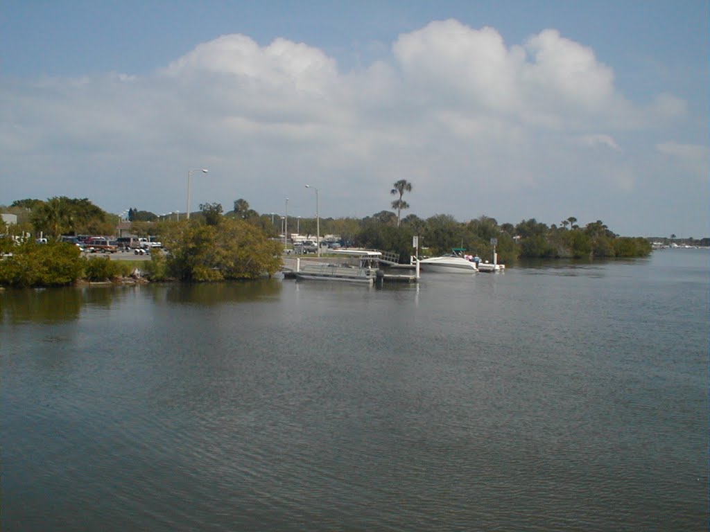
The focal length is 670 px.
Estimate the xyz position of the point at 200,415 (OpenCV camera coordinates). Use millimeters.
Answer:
(-3430, 3322, 14859)

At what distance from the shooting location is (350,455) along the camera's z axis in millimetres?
12656

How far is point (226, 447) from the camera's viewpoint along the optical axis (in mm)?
12875

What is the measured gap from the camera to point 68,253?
42.9 m

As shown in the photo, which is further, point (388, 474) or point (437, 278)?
point (437, 278)

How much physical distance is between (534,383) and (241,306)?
20674mm

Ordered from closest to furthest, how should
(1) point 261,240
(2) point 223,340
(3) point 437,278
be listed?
(2) point 223,340
(1) point 261,240
(3) point 437,278

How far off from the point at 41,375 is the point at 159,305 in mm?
17167

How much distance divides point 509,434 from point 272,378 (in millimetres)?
7092

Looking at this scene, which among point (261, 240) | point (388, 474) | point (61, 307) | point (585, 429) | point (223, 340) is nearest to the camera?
point (388, 474)

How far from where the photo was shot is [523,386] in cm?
1820

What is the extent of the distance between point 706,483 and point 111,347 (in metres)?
17.9

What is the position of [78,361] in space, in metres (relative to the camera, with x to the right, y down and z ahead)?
(-8.24, 2.86, 19.89)

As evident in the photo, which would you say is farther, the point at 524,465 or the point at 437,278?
the point at 437,278

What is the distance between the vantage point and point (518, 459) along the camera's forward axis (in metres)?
12.6

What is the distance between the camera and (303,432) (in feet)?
45.4

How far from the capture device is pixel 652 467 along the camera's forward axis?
493 inches

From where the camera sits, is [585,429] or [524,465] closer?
[524,465]

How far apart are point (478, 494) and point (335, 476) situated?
2489 mm

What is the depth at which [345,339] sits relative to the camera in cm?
2559

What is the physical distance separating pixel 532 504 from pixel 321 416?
218 inches

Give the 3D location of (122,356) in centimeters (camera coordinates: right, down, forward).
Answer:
(-729, 283, 2094)

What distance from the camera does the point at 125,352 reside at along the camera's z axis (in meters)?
21.5
